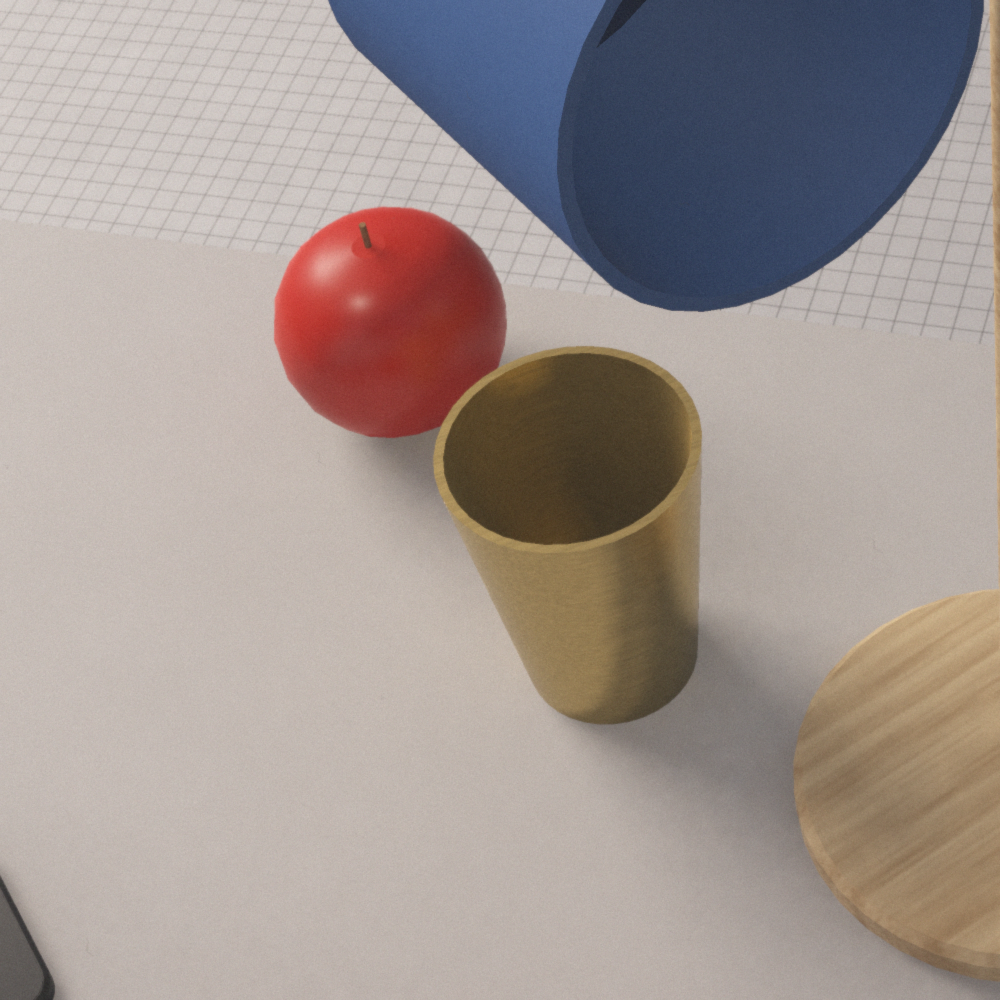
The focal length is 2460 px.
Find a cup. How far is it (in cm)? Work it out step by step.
Pixel: (576, 483)
Opposite edges: (567, 347), (567, 716)
Size in the image = 716 - 347 = 369 px
Actual size ≈ 12.3 cm
Depth = focal length · actual size / size in the image = 2460 · 12.3 / 369 = 82.0 cm
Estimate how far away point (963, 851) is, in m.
0.730
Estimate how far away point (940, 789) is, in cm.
74.5
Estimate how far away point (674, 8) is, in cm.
51.2
